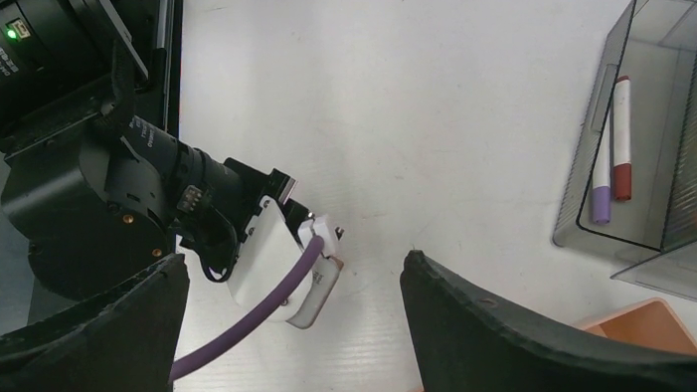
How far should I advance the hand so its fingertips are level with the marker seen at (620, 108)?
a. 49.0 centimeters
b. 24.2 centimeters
b. 24.2 centimeters
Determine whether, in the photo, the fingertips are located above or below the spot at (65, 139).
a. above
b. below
b. below
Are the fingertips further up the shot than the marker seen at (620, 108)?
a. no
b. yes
a. no
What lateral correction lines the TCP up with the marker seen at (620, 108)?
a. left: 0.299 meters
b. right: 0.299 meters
b. right: 0.299 meters
